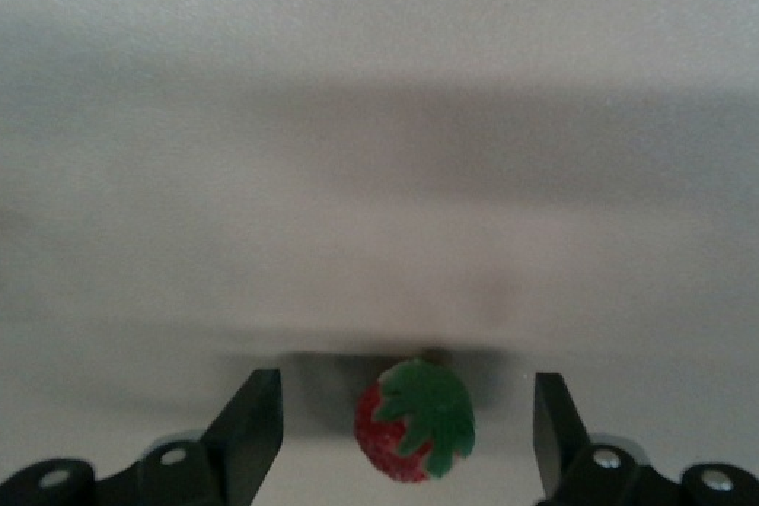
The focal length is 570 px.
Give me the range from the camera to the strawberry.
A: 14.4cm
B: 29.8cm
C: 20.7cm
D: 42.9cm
A
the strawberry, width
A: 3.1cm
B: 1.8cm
A
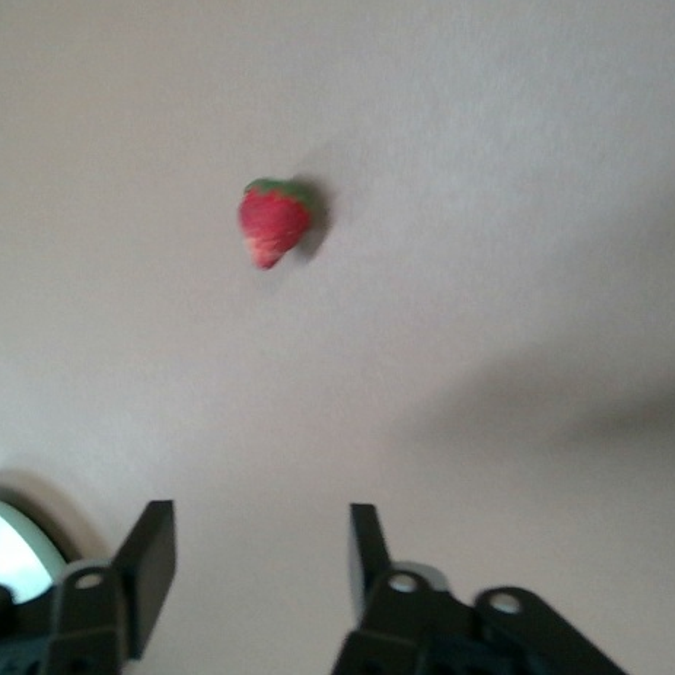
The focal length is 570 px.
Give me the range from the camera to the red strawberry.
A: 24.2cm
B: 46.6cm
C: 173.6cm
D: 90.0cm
A
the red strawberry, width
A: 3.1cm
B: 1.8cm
A
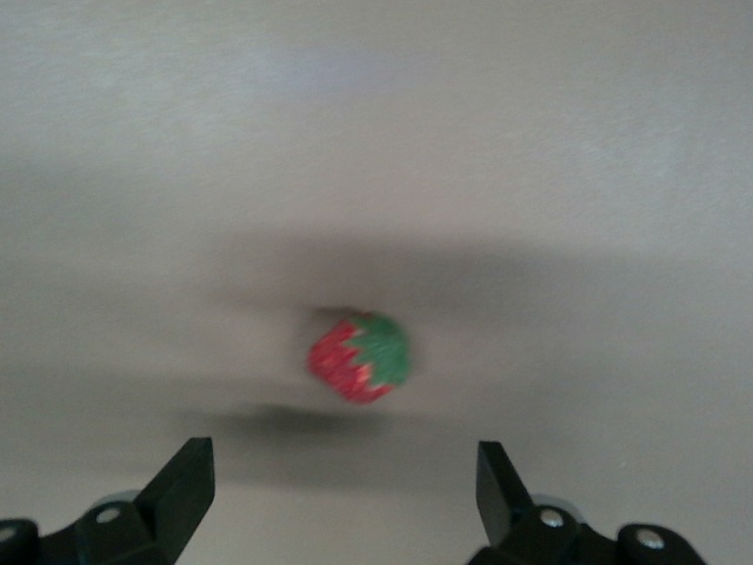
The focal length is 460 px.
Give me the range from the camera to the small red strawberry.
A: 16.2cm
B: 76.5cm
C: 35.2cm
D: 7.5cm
A
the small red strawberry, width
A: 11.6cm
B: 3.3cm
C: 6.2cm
B
